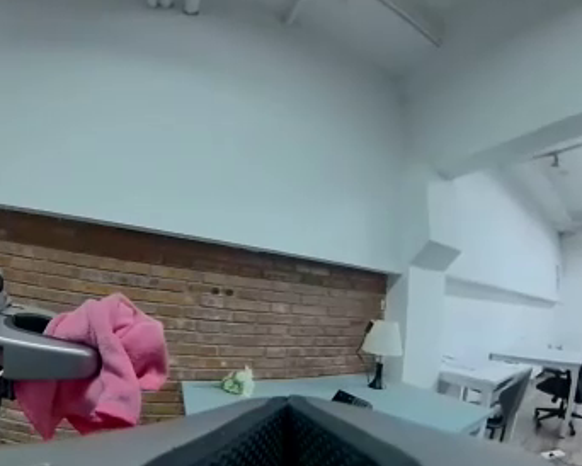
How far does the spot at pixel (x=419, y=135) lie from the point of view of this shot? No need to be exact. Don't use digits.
one hundred seventy-four centimetres
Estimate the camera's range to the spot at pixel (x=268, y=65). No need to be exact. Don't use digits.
one hundred forty centimetres
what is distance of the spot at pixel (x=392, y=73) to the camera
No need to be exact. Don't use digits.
one hundred ninety-five centimetres
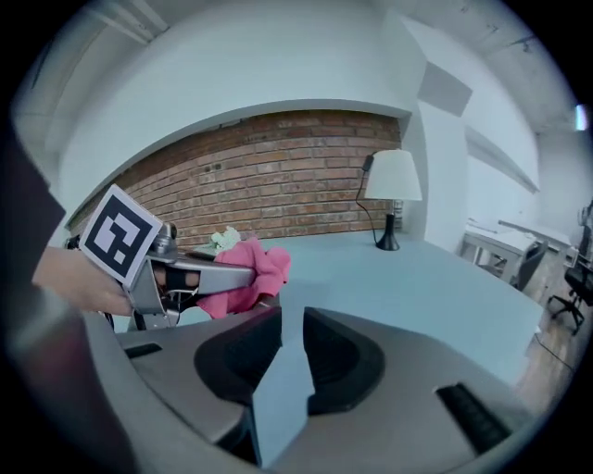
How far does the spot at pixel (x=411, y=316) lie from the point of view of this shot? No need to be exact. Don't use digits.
twenty centimetres
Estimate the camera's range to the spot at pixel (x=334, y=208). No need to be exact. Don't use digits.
seventy-three centimetres
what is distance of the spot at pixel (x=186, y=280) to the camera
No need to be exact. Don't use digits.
eleven centimetres
